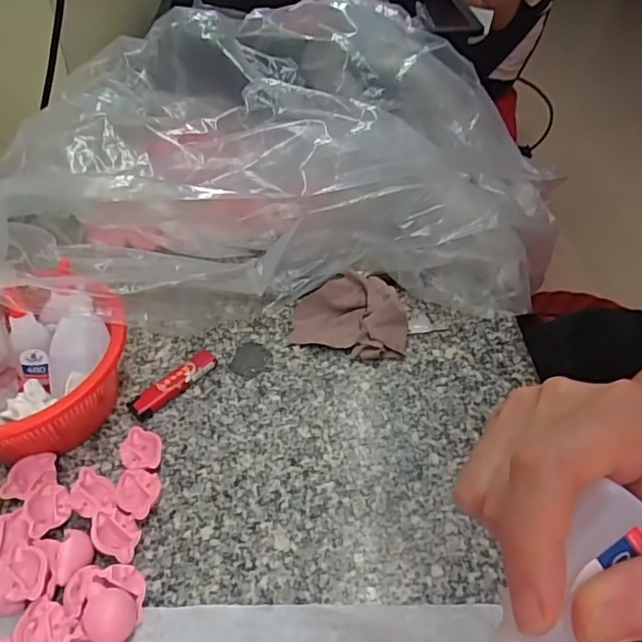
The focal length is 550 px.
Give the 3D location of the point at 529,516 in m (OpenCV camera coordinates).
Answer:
(0.055, 0.052, 0.146)

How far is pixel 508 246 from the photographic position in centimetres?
48.9

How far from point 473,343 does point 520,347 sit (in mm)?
39

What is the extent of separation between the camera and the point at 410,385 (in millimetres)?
440

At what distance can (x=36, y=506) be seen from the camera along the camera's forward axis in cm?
35.8

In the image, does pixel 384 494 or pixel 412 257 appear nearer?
pixel 384 494

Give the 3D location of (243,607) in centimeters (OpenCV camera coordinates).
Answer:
(-4.5, 16.8, 32.4)

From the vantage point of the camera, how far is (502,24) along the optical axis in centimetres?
112.5

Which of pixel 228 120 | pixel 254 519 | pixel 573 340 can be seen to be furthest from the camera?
pixel 573 340

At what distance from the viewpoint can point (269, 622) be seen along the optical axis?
12.58 inches

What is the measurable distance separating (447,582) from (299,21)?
59.4 cm

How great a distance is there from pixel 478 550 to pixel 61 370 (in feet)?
1.039

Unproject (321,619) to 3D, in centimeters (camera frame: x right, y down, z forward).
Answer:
(0.0, 17.3, 32.1)

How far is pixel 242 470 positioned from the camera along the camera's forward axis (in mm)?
389

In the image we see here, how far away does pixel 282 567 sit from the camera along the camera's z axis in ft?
1.125

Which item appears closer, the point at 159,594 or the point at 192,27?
the point at 159,594

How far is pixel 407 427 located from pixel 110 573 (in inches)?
8.61

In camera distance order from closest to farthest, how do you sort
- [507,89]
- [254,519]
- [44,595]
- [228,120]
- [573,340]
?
[44,595] < [254,519] < [228,120] < [573,340] < [507,89]

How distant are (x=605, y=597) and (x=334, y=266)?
34.7 centimetres

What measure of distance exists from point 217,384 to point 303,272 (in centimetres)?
11.7

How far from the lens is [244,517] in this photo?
1.201ft

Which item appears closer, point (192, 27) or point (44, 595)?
point (44, 595)

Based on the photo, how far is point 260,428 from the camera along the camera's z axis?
413 millimetres
